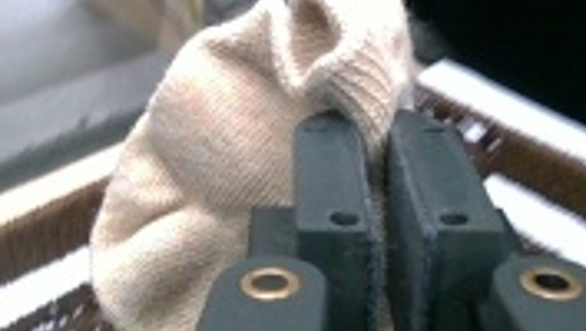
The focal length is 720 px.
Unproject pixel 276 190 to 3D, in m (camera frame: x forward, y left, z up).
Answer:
(0.117, 0.003, -0.004)

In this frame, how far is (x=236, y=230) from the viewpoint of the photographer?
0.117 metres

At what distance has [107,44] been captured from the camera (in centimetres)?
192.7

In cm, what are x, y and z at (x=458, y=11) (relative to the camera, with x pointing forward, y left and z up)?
(158.4, -36.8, 34.4)

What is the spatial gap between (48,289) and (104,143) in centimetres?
130.6

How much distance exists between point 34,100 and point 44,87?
5.8 cm

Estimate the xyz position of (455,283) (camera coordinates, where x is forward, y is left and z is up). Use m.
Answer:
(0.078, -0.017, -0.013)

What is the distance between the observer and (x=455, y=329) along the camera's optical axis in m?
0.079

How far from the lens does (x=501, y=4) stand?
1487 mm

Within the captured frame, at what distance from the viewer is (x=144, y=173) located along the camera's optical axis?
133mm

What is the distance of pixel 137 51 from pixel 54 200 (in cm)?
168.0

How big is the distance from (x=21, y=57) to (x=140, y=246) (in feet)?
6.233

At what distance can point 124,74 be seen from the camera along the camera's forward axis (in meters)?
1.803

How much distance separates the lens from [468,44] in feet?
5.224

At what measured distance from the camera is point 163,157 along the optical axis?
132 mm

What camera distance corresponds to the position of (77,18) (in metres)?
2.055
